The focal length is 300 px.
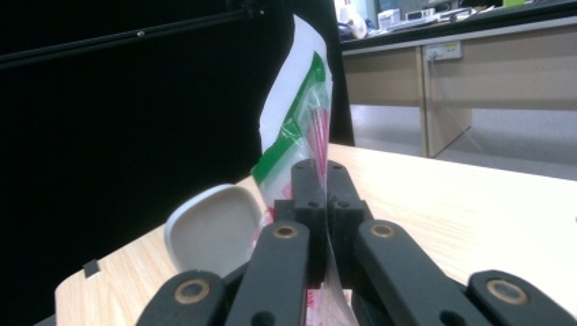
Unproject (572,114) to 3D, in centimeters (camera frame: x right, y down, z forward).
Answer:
(178.4, -30.4, 184.9)

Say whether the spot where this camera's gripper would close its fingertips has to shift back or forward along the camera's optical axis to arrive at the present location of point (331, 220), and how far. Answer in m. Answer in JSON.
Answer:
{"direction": "back", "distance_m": 0.030}

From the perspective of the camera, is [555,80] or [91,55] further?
[555,80]

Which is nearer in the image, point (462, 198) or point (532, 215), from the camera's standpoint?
point (532, 215)

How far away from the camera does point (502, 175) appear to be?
0.439m

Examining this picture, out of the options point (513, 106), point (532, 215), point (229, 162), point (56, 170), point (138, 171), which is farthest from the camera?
point (513, 106)

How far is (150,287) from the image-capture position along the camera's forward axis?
0.406m

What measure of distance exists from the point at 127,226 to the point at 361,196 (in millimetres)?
890

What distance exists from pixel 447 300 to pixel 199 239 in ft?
0.617

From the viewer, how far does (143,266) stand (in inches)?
17.80

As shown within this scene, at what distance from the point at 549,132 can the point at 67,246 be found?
2.432 m

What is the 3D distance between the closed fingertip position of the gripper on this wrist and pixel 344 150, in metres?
0.562

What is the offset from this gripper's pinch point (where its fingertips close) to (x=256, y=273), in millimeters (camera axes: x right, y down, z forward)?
(-15, 15, -56)

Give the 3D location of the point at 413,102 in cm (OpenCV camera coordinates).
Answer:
(73.8, -35.8, 174.5)

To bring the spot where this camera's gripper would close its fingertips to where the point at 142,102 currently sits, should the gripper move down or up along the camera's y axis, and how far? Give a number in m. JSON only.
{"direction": "up", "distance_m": 0.215}

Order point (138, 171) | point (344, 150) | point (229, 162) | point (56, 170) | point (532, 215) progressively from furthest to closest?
point (229, 162) > point (138, 171) > point (56, 170) > point (344, 150) > point (532, 215)

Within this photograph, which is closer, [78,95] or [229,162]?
[78,95]

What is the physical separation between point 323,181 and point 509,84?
1683mm

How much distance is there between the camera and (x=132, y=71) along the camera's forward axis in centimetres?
99.1

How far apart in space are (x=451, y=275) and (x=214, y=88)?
3.427 ft

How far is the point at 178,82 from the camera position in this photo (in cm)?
107.8

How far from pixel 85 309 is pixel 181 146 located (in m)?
0.759

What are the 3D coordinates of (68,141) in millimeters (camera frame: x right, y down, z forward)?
(-682, -66, 913)

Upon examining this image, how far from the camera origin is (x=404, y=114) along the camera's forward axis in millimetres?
2569

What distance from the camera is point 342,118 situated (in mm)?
1519

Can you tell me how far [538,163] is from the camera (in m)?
1.501

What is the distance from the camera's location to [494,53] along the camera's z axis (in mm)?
1357
